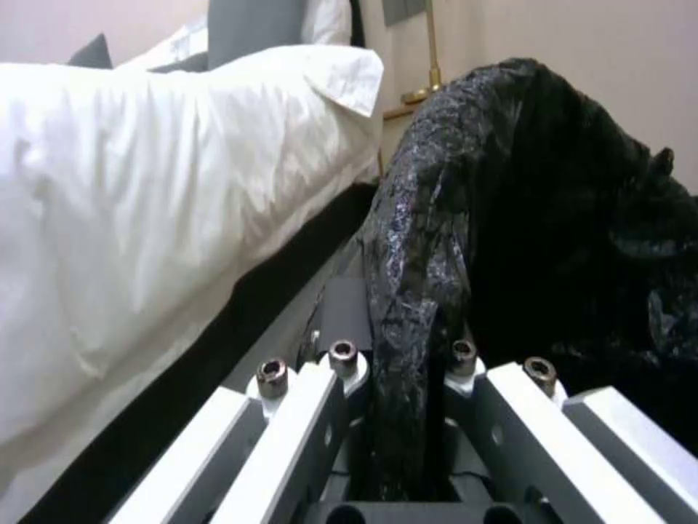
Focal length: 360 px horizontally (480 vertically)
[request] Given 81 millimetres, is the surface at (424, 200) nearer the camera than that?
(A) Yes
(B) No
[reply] B
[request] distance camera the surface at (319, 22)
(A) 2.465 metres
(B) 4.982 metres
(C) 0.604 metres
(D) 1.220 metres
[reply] D
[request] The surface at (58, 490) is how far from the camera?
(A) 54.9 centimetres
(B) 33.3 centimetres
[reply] B
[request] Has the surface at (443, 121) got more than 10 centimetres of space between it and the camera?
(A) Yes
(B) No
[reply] A
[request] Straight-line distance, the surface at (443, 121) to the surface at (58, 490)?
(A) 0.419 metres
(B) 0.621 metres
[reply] A
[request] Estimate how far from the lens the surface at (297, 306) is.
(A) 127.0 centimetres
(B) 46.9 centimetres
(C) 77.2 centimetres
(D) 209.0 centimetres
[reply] C
